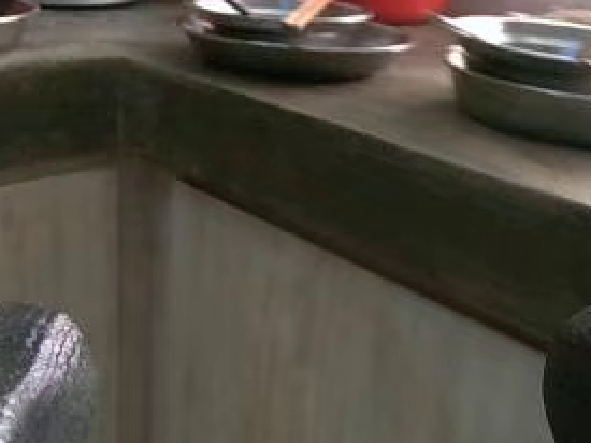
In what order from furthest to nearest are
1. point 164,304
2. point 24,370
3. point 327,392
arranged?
point 164,304 → point 327,392 → point 24,370

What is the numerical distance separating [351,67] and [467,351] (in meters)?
0.248

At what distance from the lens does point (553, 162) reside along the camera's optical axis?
1.646ft

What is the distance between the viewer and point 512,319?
1.546 feet

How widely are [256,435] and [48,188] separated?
26.2 cm

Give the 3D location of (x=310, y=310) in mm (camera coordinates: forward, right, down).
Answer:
(619, 10, 63)

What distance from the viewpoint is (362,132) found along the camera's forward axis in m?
0.521

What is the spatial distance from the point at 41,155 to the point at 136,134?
0.078 m

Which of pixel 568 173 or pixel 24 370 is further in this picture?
pixel 568 173

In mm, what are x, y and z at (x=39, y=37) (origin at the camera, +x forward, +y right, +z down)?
(748, -221, -158)

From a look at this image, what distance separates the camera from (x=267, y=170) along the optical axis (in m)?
0.581

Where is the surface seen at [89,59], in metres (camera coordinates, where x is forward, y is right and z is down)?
(0.677, -0.161, -0.126)

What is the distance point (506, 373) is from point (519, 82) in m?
0.173

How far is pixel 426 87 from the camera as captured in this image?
663mm

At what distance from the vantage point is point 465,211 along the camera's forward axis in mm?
475

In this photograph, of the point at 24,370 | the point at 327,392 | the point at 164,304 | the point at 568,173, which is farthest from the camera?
the point at 164,304

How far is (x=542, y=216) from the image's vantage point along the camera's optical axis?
17.43 inches

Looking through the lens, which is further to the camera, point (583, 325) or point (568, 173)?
point (568, 173)

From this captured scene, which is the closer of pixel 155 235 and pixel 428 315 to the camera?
pixel 428 315

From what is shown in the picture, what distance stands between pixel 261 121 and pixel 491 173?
0.170 metres

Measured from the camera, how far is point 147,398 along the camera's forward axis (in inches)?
32.28

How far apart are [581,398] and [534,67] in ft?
1.499

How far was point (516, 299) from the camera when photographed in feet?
1.527
